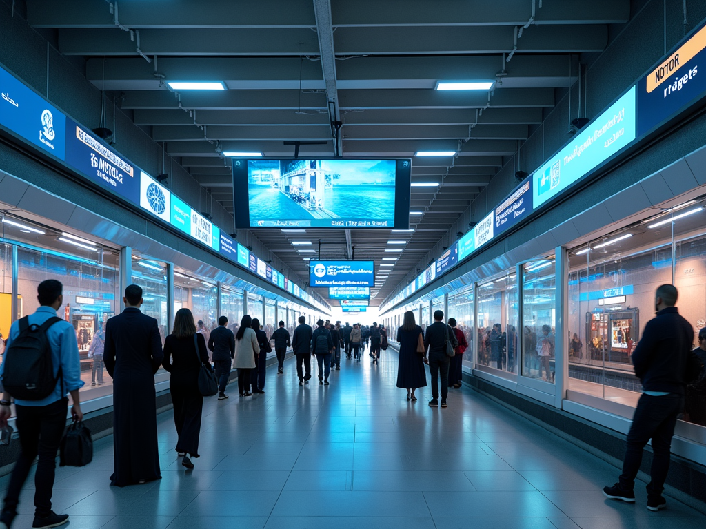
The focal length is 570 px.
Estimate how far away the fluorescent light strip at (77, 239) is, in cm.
665.6
